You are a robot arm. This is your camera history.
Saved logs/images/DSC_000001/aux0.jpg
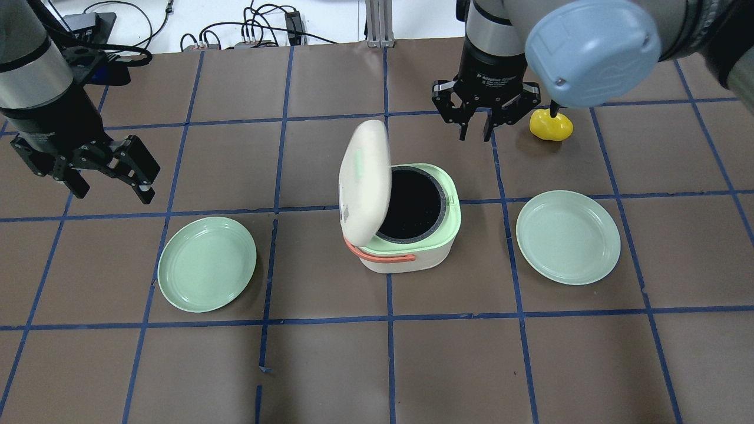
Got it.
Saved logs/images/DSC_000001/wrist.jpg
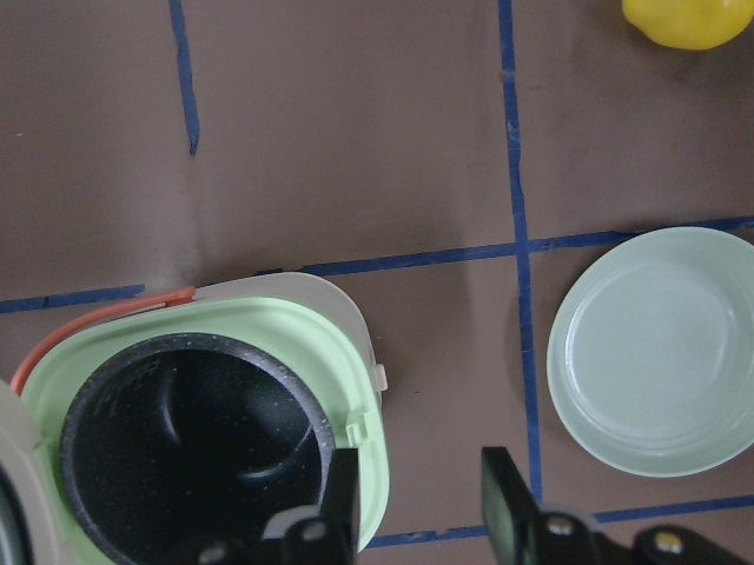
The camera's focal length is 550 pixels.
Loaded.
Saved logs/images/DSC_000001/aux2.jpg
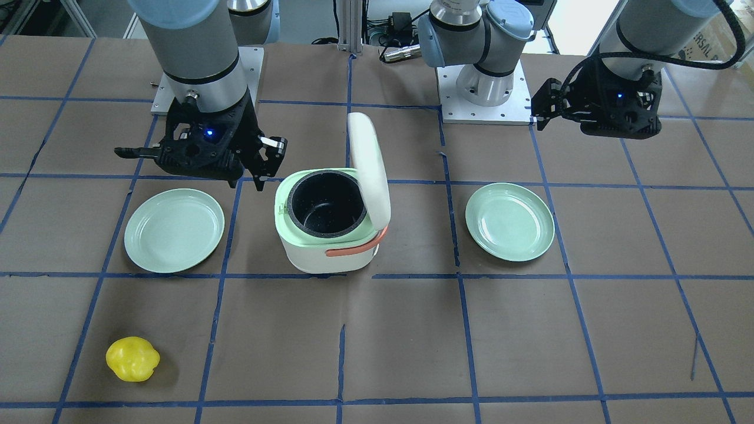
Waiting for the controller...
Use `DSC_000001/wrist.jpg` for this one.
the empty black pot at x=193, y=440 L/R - Left
